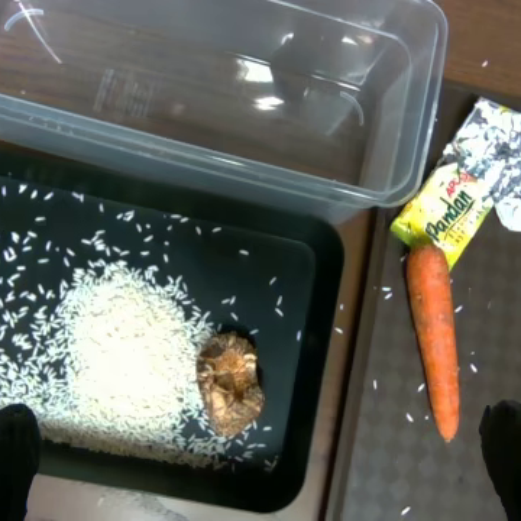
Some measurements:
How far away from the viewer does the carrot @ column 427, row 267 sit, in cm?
32.1 cm
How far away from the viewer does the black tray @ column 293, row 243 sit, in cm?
34.2 cm
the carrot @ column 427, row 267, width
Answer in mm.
23 mm
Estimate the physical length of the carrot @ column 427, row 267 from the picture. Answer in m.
0.135 m
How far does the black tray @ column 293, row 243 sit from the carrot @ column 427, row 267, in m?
0.095 m
